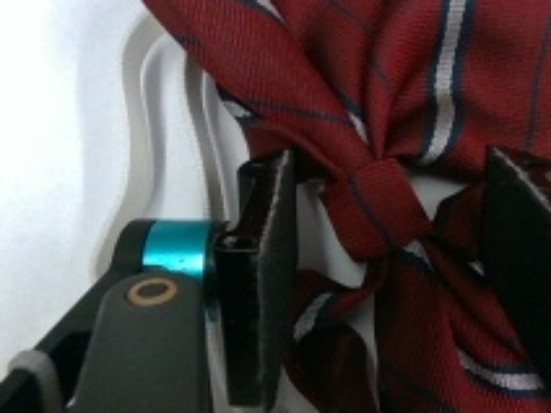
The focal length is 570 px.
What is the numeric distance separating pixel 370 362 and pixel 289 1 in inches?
2.51

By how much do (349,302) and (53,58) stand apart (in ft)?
0.260

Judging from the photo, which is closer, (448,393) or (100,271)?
(448,393)

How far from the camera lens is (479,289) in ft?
0.290

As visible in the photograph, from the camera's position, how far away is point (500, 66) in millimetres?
104

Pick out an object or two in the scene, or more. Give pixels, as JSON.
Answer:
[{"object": "dark red bow tie", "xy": [458, 29]}]

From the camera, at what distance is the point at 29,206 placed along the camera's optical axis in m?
0.117

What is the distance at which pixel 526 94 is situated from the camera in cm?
10.4

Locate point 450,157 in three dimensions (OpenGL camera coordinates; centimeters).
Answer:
(3.0, 0.8, -9.4)

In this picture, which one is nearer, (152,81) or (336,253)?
(336,253)

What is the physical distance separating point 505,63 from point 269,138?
0.051m

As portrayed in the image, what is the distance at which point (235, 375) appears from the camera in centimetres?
7.5

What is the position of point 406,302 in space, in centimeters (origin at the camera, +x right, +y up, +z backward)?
(2.1, -1.5, -8.8)

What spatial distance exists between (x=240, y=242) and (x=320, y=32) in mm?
50

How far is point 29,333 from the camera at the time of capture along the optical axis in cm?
11.4

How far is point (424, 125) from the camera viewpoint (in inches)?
4.11

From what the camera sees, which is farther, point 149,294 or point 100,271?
point 100,271

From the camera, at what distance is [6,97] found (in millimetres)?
119
